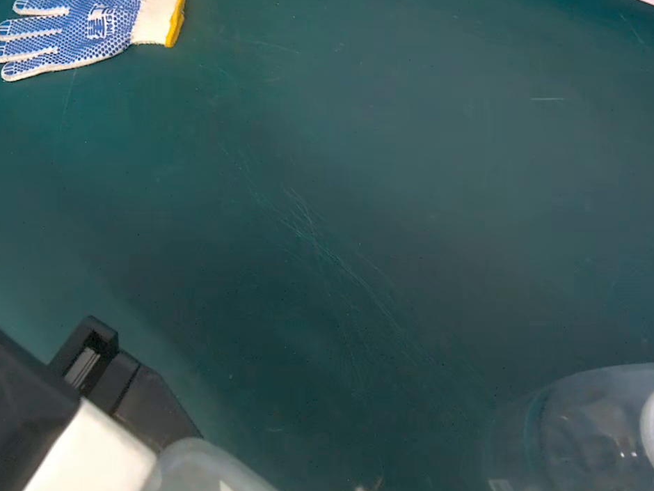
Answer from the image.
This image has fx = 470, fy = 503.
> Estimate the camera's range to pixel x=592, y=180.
40.5 centimetres
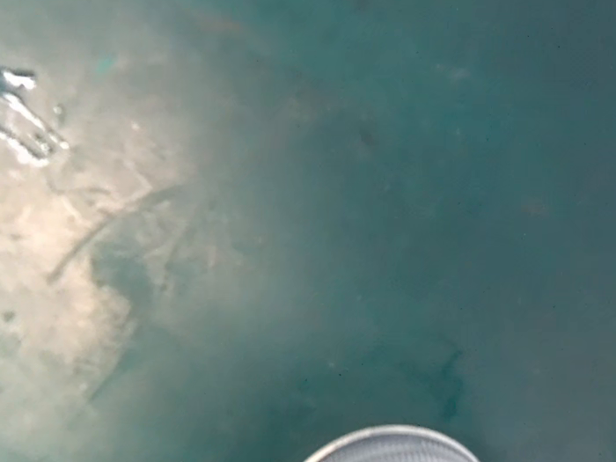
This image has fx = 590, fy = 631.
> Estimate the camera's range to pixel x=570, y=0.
8.4 centimetres
